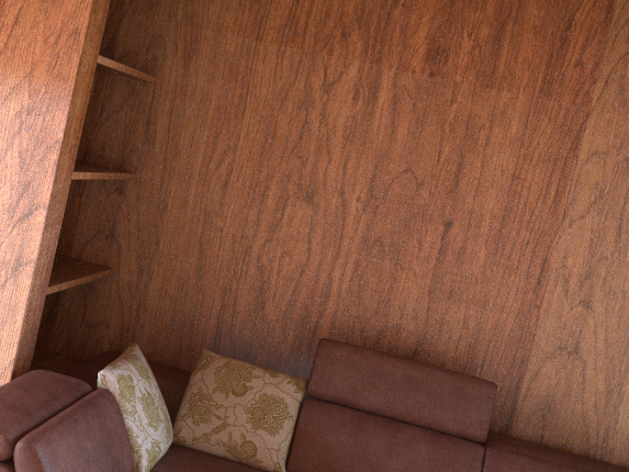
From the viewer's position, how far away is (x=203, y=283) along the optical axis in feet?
12.2

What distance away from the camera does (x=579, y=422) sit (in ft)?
11.8

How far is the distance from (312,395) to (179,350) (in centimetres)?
60

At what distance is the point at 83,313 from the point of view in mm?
3769

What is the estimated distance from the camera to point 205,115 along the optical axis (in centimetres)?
368

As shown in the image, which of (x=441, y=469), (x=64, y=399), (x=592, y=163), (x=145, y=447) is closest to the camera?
(x=64, y=399)

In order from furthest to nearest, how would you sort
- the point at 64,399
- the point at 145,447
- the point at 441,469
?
the point at 441,469
the point at 145,447
the point at 64,399

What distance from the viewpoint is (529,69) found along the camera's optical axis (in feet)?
11.6

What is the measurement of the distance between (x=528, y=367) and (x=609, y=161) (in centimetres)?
79

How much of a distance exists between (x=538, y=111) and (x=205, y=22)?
4.17 ft

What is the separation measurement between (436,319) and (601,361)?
0.59 metres

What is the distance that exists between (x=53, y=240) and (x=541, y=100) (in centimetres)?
179

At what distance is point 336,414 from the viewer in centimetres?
339

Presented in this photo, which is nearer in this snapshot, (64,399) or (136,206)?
(64,399)

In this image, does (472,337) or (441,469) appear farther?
(472,337)

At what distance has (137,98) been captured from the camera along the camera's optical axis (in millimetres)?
3699

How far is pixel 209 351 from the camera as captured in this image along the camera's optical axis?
3504 mm

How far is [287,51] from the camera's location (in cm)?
363

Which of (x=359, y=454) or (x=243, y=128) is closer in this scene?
(x=359, y=454)

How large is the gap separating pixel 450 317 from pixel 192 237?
1.01 metres

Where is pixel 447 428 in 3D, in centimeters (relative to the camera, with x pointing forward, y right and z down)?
(339, 45, 65)

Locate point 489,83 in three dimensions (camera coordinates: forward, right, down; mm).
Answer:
(3557, 629, -551)

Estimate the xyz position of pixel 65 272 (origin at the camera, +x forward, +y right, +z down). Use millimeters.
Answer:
(3393, -880, 131)
